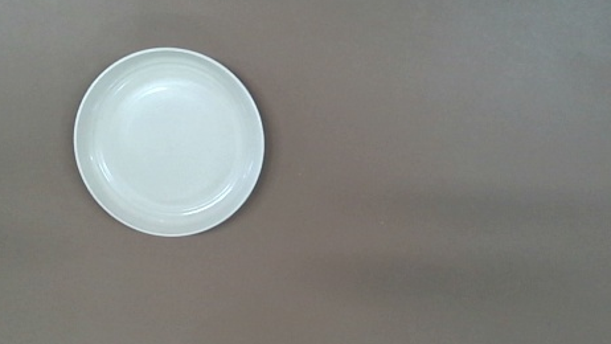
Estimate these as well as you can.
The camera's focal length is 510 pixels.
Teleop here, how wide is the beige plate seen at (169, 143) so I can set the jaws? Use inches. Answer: 7.9 in
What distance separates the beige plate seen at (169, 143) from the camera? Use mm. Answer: 553 mm
